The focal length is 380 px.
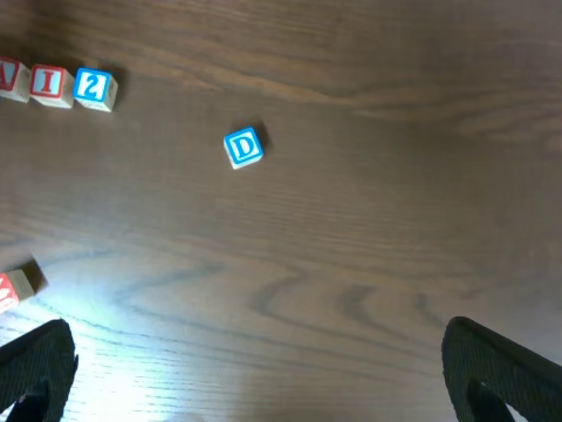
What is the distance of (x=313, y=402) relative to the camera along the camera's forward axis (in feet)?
1.290

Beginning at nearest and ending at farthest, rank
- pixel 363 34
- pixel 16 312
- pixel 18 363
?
pixel 18 363 → pixel 16 312 → pixel 363 34

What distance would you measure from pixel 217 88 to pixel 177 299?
0.721 feet

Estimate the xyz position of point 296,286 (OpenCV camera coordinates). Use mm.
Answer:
(15, 78, 395)

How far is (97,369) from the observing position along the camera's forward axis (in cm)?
36.1

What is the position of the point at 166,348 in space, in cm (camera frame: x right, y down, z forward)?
(-11.5, 13.8, 37.2)

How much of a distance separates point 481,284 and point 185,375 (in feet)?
1.079

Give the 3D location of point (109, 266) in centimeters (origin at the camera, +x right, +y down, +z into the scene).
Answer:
(-17.1, 5.5, 36.6)

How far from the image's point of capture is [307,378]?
39.3 centimetres

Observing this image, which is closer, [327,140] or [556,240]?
[327,140]

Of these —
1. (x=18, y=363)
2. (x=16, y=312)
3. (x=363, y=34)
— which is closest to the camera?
(x=18, y=363)

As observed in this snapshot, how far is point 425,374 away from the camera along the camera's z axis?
16.28 inches

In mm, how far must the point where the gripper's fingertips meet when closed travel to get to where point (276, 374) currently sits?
322

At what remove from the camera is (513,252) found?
43.6 cm

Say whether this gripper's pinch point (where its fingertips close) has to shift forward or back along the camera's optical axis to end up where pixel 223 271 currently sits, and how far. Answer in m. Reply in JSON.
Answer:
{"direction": "forward", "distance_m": 0.289}

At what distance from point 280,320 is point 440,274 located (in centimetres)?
18.0

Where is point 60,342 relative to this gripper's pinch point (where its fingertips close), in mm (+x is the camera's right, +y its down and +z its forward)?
(-46, -3, -8)

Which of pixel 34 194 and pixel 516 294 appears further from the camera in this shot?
pixel 516 294

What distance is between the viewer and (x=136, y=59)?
37.8cm

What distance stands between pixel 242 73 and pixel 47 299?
0.301 metres

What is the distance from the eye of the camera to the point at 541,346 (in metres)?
0.436

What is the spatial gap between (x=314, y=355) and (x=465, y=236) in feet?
0.683

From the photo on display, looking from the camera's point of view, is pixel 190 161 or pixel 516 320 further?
pixel 516 320

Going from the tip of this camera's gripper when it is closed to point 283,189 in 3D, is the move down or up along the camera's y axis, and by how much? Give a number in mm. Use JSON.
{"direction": "up", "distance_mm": 57}

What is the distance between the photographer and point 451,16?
43.6cm

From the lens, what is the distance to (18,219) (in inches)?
13.91

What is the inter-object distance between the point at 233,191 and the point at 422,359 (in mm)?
267
